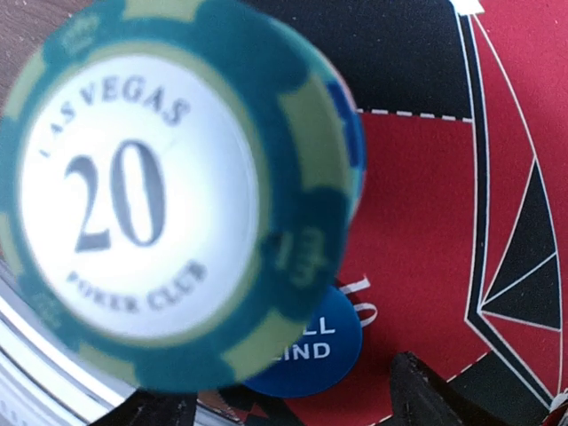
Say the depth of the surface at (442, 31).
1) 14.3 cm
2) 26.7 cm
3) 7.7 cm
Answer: 3) 7.7 cm
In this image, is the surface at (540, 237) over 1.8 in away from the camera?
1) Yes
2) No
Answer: 1) Yes
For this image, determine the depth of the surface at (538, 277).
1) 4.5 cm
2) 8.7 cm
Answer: 2) 8.7 cm
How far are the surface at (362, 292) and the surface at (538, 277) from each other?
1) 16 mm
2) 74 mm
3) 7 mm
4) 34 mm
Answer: 2) 74 mm
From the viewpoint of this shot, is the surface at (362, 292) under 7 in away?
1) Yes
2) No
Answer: 1) Yes
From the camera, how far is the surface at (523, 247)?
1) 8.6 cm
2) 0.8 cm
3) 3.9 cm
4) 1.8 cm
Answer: 1) 8.6 cm
